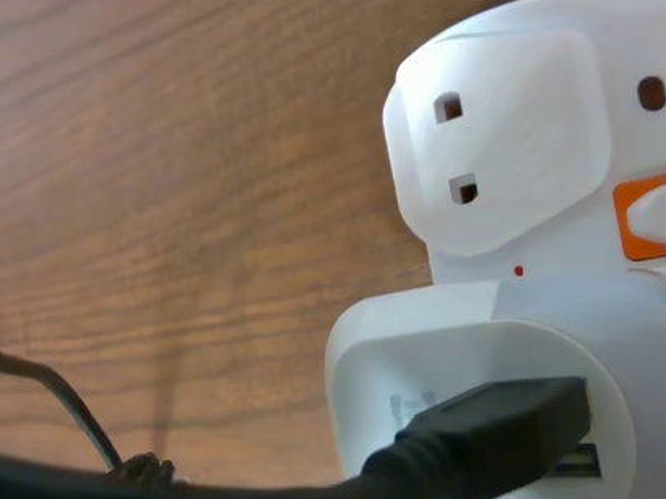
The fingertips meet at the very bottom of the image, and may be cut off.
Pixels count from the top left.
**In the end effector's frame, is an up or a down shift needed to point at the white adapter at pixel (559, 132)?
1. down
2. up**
2. up

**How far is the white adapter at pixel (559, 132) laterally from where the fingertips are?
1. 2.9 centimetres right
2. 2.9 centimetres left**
1. 2.9 centimetres right

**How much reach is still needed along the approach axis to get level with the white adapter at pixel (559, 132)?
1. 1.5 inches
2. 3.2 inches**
1. 1.5 inches

